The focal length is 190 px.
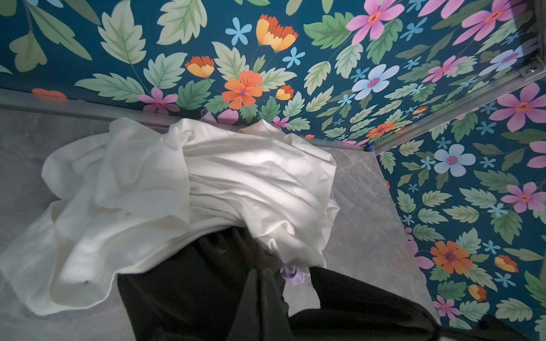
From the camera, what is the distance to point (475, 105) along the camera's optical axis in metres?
0.51

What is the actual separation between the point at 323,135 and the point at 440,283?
1.843 ft

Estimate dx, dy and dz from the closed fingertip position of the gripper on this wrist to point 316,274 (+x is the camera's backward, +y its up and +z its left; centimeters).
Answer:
(-8.7, -4.0, -5.2)

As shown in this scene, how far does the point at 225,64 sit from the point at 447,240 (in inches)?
29.73

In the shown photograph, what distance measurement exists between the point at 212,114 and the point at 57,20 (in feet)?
0.69

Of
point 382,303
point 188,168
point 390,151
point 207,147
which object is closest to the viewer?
point 382,303

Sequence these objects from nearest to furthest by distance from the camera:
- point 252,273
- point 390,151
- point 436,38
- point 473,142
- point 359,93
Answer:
point 252,273
point 436,38
point 359,93
point 473,142
point 390,151

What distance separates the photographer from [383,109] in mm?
494

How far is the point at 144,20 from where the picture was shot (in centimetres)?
20.9

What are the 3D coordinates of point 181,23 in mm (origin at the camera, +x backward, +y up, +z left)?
(-220, 162, 94)

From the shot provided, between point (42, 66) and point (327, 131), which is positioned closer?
point (42, 66)

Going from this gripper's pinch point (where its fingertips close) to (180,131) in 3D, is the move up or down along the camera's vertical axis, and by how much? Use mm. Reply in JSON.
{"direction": "up", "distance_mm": 96}

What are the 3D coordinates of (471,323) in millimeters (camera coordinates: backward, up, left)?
(-530, -394, -583)

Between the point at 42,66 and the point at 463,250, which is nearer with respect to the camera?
the point at 42,66

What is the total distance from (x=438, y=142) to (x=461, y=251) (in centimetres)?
30.4

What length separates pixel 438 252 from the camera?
58.7cm

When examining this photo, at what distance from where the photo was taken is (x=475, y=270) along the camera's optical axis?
523 mm

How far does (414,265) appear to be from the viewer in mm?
562

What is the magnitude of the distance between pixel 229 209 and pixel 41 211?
0.664 feet

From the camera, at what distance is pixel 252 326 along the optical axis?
63 mm

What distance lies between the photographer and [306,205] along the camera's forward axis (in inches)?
10.16

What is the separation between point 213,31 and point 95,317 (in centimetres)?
32.8

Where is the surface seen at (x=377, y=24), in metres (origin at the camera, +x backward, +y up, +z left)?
(-0.275, 0.201, -0.167)

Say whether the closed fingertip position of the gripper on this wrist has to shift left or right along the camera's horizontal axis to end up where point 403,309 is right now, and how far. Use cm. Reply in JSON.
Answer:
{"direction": "right", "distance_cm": 10.8}

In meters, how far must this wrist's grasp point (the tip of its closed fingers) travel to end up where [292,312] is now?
0.28

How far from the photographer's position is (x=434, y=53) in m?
0.35

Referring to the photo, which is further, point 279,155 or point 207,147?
point 279,155
